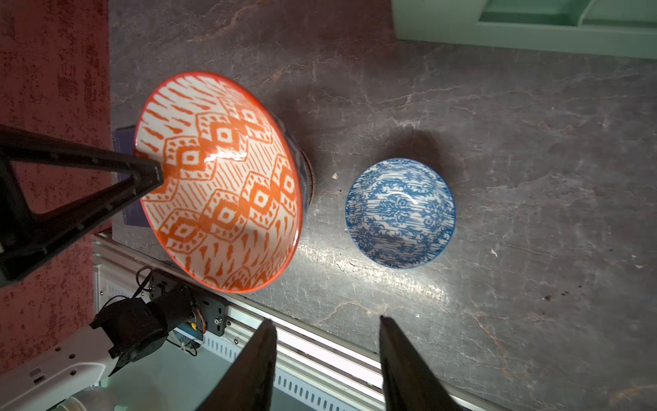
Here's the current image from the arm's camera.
For alignment with the orange geometric bowl at column 224, row 210, what lateral step should the arm take?
Left: 0.079 m
Left of the end effector or right of it, where's the blue-and-white patterned bowl at column 400, row 211?
Right
What is the forward (approach-axis) distance from the jaw tips to the blue-and-white patterned bowl at column 400, row 211?
0.205 m
Please report the distance between the lens and the orange geometric bowl at column 224, row 210.
0.179 m
